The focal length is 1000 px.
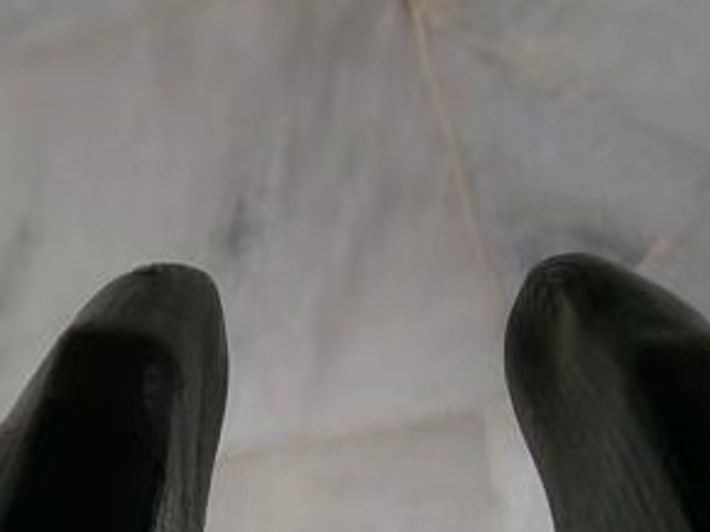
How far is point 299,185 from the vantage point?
67.8 cm

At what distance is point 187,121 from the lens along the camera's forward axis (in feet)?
2.277

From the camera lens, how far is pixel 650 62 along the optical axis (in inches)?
25.24

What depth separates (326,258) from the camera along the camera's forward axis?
0.678 meters

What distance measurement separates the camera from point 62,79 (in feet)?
2.397

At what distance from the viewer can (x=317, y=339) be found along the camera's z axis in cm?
68.2

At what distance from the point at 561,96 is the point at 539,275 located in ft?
1.875

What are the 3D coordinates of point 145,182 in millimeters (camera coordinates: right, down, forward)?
(-150, -59, 704)

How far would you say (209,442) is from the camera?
0.092 metres

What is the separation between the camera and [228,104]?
0.687m

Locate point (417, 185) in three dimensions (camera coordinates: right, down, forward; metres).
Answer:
(0.041, -0.054, 0.665)

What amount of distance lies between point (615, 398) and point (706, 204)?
1.974 feet

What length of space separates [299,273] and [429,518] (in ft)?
0.612

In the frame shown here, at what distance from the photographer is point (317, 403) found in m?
0.685

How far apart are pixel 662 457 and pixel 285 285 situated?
24.41 inches

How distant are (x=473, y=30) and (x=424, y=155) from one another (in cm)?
8.8

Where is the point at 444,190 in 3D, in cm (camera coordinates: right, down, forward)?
(5.8, -5.0, 66.3)

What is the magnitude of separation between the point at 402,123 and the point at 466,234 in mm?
85
